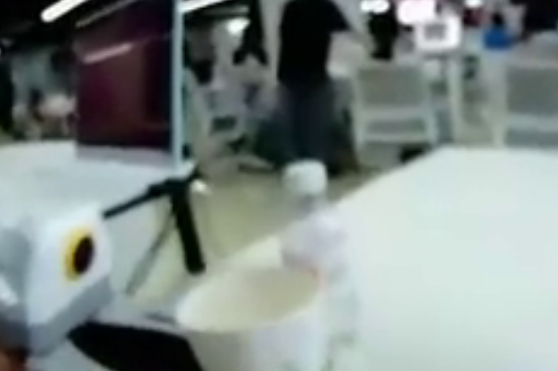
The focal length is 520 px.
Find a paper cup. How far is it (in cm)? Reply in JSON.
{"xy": [280, 369], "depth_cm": 20.8}
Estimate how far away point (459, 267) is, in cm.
60.3
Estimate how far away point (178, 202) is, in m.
0.816
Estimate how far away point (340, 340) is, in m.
0.471
